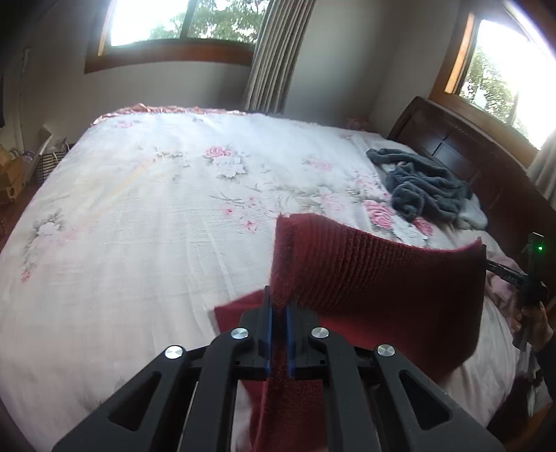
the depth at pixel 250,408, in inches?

approximately 8.3 in

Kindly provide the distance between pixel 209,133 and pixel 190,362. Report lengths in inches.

approximately 36.0 in

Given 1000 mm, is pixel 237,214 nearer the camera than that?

yes

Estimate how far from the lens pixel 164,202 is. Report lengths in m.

approximately 0.469 m

